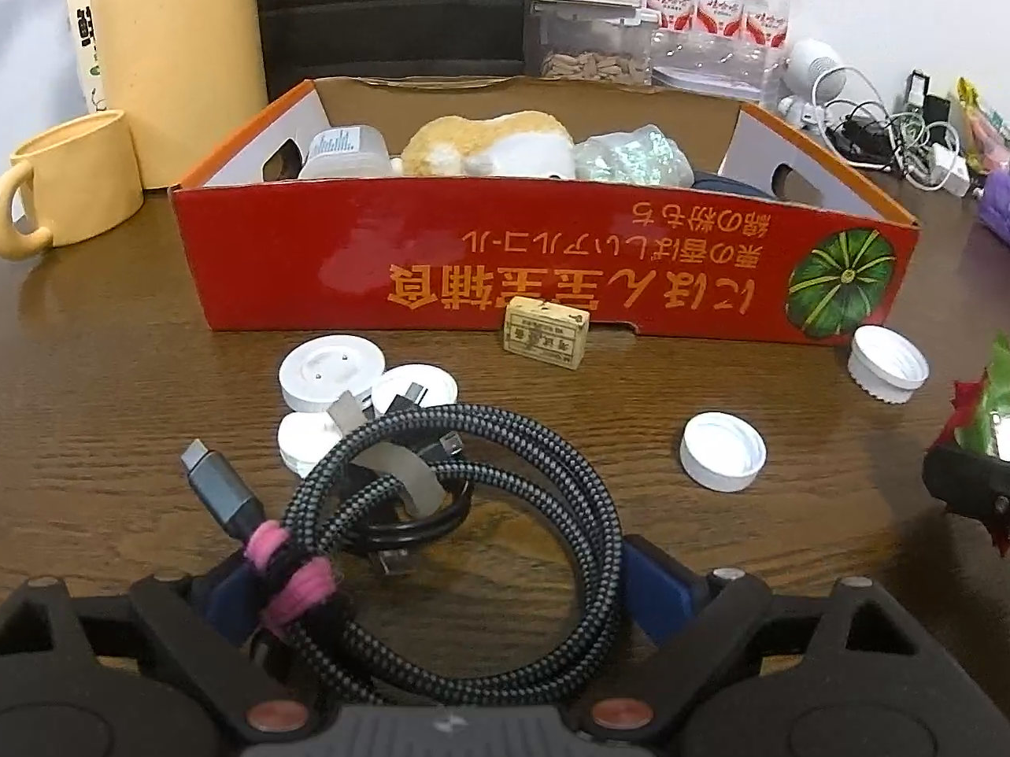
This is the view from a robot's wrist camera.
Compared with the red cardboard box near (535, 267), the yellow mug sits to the left in the photo.
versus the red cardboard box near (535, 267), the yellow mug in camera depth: farther
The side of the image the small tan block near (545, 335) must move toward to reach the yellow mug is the left.
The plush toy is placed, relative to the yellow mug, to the right in this shot.
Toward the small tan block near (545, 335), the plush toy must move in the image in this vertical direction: down.
